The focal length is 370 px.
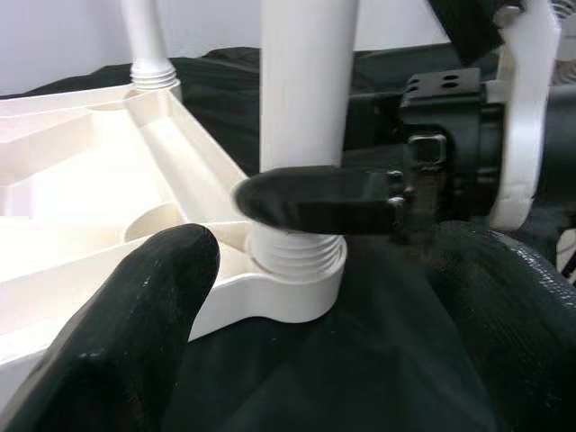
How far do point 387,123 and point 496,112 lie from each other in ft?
0.158

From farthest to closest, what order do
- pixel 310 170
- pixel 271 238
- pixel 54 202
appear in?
pixel 54 202
pixel 271 238
pixel 310 170

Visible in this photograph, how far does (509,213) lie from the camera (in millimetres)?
123

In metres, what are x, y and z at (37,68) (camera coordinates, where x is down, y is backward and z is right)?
(-0.183, -0.445, -0.313)

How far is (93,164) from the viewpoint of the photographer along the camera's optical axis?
300mm

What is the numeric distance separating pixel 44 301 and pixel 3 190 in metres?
0.159

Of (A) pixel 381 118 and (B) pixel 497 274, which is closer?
(B) pixel 497 274

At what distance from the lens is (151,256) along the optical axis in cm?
7.4

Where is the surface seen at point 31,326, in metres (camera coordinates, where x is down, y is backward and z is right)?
(0.050, -0.165, -0.118)

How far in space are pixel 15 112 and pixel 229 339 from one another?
292mm

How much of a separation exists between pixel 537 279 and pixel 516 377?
18 mm

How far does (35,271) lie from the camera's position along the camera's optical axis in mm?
162

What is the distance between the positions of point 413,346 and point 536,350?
141 mm

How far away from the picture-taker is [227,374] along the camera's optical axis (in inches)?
6.99

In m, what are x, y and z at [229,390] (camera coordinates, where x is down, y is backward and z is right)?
(0.082, -0.171, -0.029)

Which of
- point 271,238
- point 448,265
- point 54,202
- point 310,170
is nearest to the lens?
point 448,265

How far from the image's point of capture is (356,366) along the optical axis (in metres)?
0.182

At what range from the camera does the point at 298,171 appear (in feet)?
0.451

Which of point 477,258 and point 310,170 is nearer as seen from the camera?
point 477,258

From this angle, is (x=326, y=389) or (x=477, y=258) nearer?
(x=477, y=258)

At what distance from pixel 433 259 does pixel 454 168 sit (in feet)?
0.151

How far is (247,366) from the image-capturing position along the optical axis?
0.181 m

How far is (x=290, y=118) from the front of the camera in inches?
5.42
